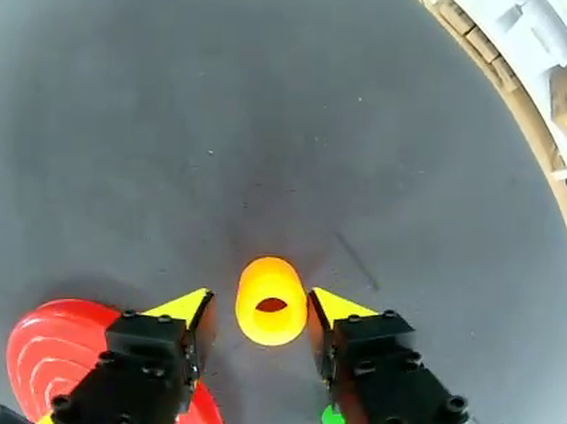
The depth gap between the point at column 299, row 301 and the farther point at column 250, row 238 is 0.042 meters.
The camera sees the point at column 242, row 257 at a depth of 0.151 meters.
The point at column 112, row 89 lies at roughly 0.150 meters from the camera.
